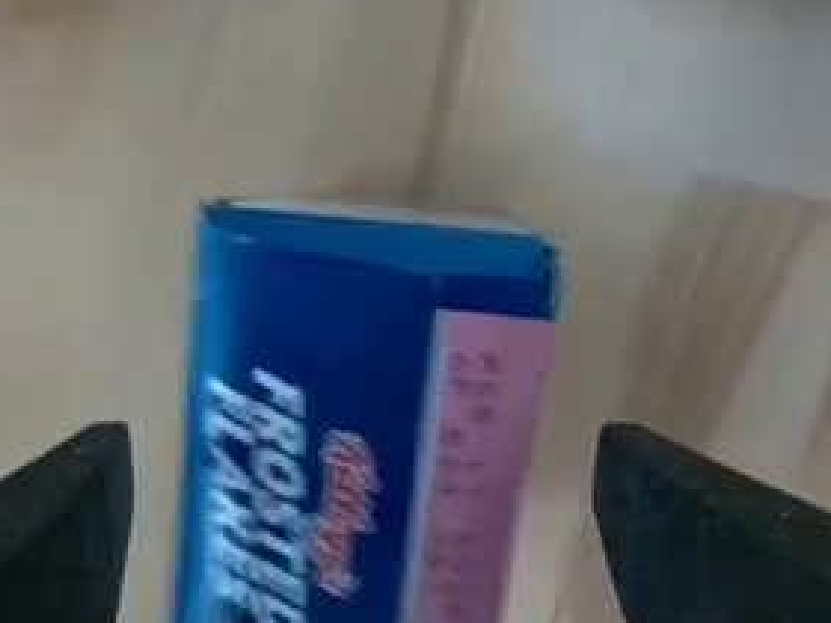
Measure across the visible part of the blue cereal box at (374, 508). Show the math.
Actual span ≈ 3.8 cm
Edge pixels: (183, 489), (514, 523)
Span in pixels = √((514 - 183)² + (523 - 489)²) = 333 px
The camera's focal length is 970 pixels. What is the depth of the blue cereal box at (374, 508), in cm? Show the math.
Distance = focal length · actual span / span in pixels = 970 · 3.8 / 333 = 11.1 cm
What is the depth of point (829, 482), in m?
0.22
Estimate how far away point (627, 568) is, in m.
0.10
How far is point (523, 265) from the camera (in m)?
0.10
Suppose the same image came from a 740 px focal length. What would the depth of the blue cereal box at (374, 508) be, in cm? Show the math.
Distance = focal length · actual span / span in pixels = 740 · 3.8 / 333 = 8.4 cm
